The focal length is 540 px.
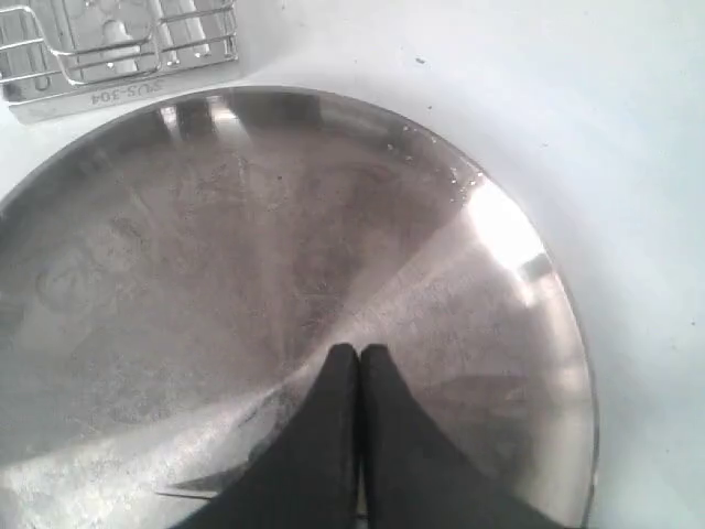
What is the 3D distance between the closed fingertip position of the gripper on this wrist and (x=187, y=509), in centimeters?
12.4

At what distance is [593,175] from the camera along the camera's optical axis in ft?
0.94

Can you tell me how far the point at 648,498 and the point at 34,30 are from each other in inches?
13.83

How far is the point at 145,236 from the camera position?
23.4cm

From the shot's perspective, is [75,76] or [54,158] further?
[75,76]

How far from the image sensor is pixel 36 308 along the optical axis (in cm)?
21.7

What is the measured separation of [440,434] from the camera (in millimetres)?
80

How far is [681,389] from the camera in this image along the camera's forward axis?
9.87 inches

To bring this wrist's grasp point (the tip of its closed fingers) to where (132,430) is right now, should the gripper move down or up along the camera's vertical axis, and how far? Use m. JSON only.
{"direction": "down", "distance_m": 0.041}

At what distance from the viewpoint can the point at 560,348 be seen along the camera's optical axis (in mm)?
241

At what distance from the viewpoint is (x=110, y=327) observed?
21.9 centimetres

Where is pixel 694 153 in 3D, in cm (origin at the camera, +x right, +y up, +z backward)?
(18.9, 4.7, -30.1)

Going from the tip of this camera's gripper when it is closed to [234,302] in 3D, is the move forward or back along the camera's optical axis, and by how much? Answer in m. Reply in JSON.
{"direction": "forward", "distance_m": 0.111}

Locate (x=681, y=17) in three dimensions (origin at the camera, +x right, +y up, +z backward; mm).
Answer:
(204, 138, -338)

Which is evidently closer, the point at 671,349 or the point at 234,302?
the point at 234,302

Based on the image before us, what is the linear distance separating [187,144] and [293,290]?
0.270 ft

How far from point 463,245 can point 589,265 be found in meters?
0.07

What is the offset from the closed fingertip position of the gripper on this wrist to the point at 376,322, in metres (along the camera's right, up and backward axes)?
(0.009, -0.004, -0.118)

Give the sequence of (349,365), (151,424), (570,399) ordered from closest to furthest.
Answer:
1. (349,365)
2. (151,424)
3. (570,399)

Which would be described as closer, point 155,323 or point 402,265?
point 155,323

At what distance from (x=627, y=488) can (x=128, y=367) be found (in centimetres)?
21.3

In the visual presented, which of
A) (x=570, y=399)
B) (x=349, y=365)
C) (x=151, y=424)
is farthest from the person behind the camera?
(x=570, y=399)

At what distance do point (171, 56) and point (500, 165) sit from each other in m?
0.17

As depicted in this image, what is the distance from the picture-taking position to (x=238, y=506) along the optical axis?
0.206ft

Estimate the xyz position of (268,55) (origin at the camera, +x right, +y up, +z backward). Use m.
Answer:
(-0.043, 0.095, -0.281)

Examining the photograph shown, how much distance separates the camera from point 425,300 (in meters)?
0.24

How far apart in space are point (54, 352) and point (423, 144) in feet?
0.59
